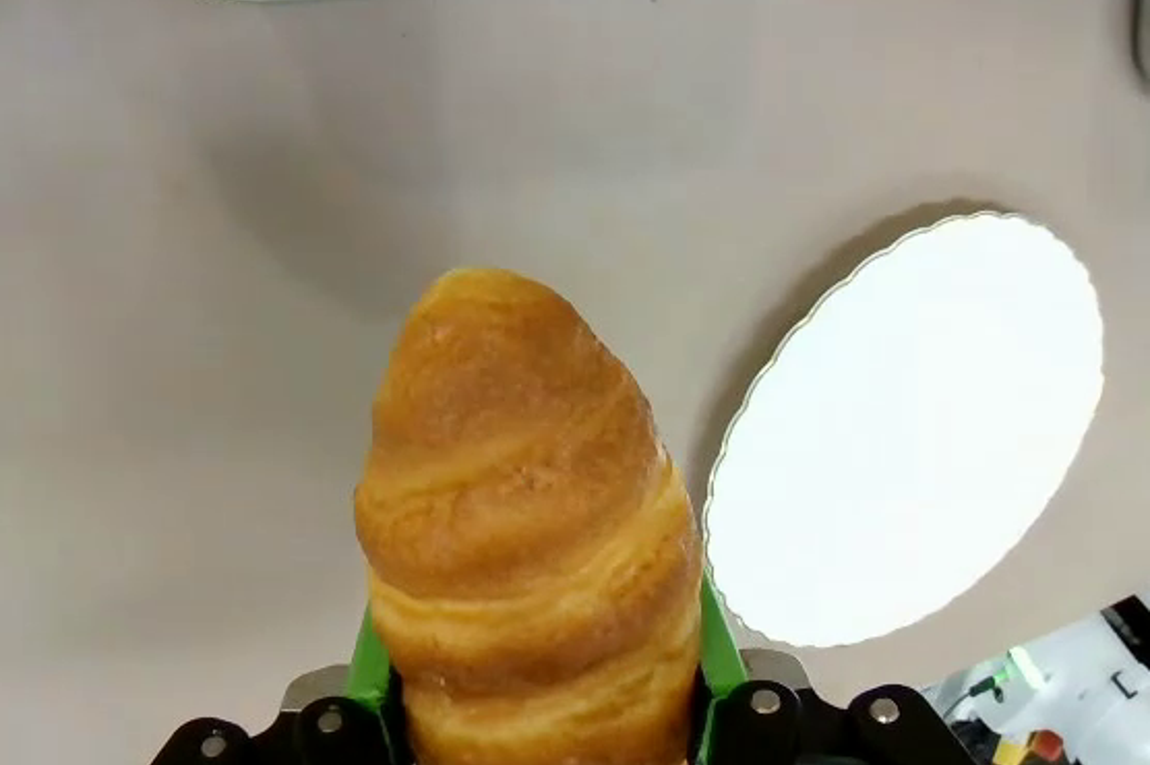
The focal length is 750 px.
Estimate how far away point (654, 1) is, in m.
0.19
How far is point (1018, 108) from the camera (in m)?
0.22
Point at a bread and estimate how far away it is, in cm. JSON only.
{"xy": [526, 524], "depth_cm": 9.7}
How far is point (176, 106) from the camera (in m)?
0.19
